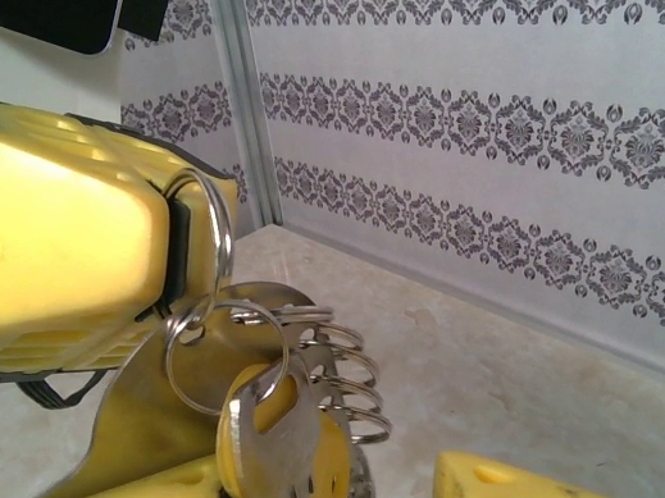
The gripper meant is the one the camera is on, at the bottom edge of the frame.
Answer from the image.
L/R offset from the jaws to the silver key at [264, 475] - left by 0.011 meters
